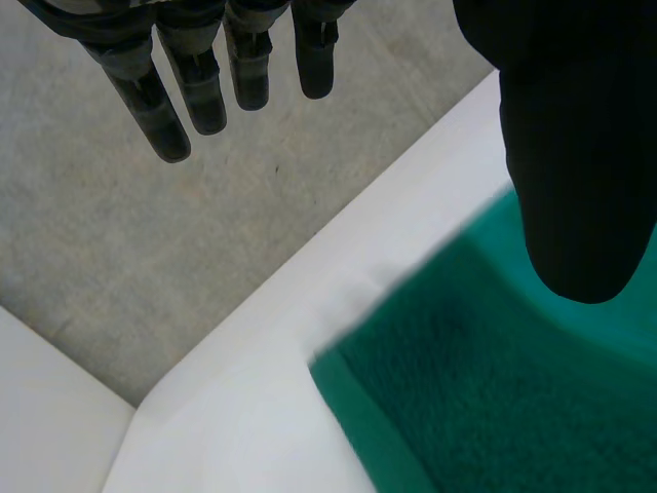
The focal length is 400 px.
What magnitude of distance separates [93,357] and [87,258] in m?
0.132

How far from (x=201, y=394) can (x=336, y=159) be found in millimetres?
333

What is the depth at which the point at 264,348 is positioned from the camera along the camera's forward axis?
15.44 inches

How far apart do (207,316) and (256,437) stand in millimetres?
283

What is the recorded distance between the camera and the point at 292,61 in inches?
20.07

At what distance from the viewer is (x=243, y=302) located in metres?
0.544

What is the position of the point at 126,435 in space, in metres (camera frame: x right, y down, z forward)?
(-0.236, 0.217, 0.465)

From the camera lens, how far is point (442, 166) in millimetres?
457

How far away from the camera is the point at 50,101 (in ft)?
1.507

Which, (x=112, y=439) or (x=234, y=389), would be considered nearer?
(x=234, y=389)

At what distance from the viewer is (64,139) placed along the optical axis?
18.47 inches

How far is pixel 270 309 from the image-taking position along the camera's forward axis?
46.0cm

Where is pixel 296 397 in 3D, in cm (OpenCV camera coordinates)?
(-2.5, 11.0, 29.8)

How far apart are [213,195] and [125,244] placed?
0.125m

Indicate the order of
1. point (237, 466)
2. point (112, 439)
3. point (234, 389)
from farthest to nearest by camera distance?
point (112, 439) → point (234, 389) → point (237, 466)

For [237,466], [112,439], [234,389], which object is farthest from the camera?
[112,439]

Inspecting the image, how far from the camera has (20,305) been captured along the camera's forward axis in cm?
49.0

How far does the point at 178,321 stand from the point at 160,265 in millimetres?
80

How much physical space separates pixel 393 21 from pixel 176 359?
1.768ft

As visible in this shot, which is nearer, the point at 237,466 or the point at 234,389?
the point at 237,466

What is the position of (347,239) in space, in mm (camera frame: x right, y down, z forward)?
(21, -12, 474)

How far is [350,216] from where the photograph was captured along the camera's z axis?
523 mm

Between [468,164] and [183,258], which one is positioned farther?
[183,258]
